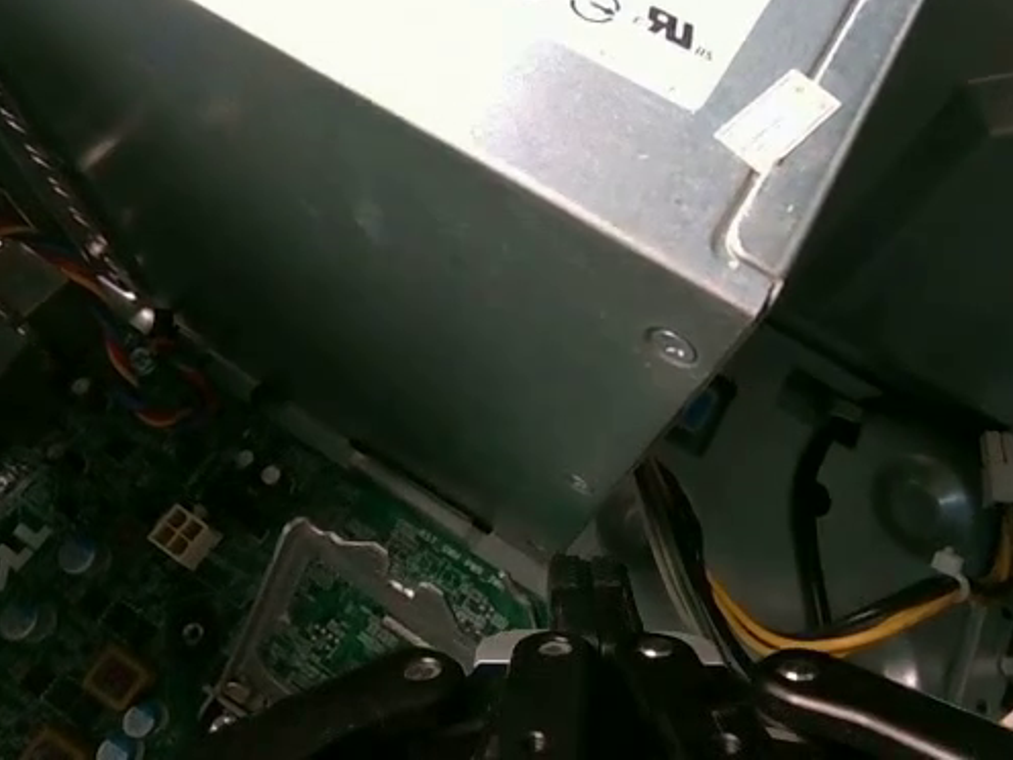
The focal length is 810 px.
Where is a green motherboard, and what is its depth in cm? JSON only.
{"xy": [70, 595], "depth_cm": 18.5}
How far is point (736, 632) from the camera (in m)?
0.18
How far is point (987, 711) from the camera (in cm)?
20.2
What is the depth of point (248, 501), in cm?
19.9
